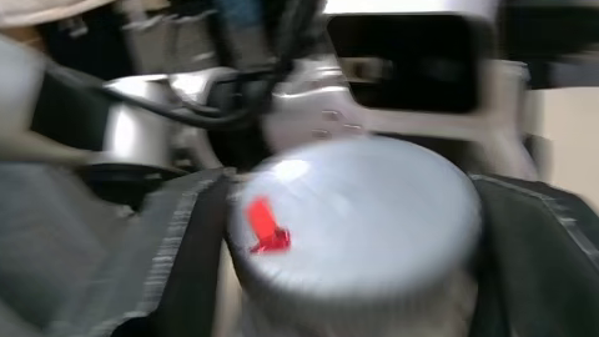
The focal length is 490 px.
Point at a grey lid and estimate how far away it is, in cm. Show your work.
Position in the image: (378, 215)
Edges: (231, 242), (480, 210)
Size in the image = √((480 − 231)² + (242 − 210)²) = 251 px
True size ≈ 4.7 cm
Depth = focal length × true size ÷ size in the image = 490 × 4.7 ÷ 251 = 9.2 cm
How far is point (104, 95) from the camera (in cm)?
26.8
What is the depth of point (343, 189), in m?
0.102
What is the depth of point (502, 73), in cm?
13.1
